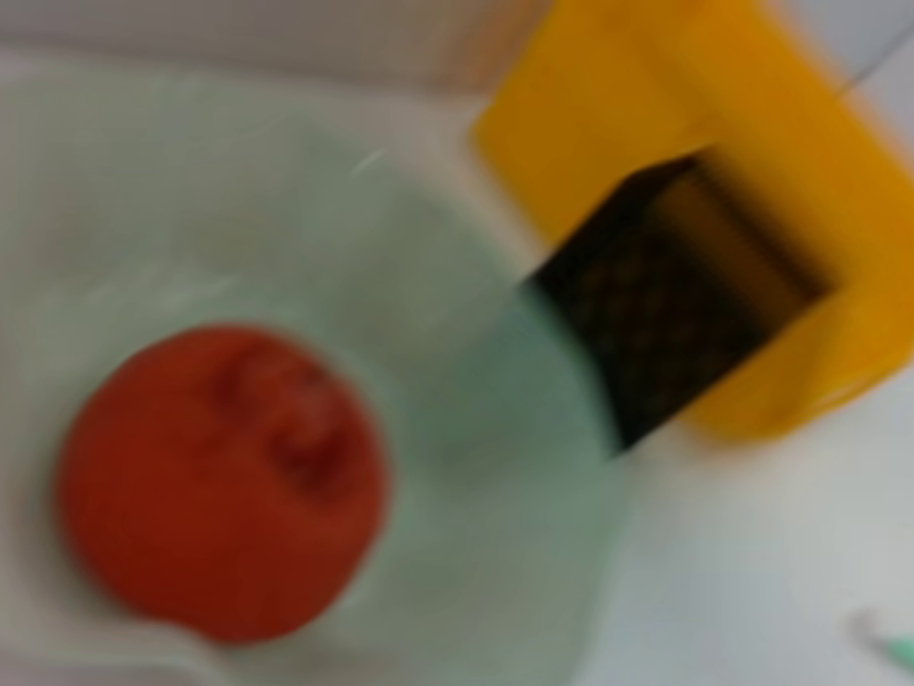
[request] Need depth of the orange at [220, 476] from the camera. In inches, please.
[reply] Roughly 9.7 in.
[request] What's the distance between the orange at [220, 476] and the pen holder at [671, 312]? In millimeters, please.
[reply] Roughly 181 mm.
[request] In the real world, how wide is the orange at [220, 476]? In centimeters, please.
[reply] Roughly 8.2 cm.
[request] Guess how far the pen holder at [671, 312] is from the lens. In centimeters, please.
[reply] Roughly 35.5 cm.
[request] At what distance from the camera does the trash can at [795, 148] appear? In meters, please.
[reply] Roughly 0.519 m.
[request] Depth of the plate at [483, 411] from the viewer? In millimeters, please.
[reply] Roughly 349 mm.
